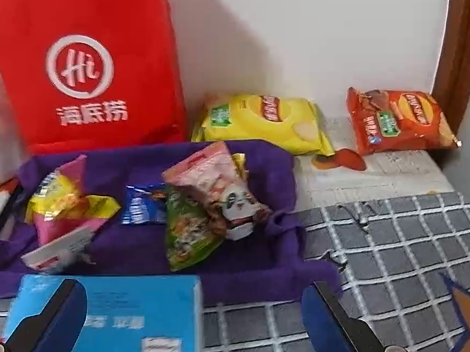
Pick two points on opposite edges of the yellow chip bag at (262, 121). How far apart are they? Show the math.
True size: about 17.8 cm
Edges: (201, 113), (325, 130)
Size in pixels = sqrt((325 - 201)^2 + (130 - 113)^2) = 125 px
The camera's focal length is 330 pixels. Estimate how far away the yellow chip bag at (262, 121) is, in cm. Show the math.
Depth = focal length * true size / size in pixels = 330 * 17.8 / 125 = 47.0 cm
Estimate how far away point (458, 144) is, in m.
0.425
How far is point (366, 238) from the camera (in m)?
0.324
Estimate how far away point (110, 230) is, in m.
0.362
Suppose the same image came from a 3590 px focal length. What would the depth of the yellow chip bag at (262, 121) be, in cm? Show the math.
Depth = focal length * true size / size in pixels = 3590 * 17.8 / 125 = 511.2 cm
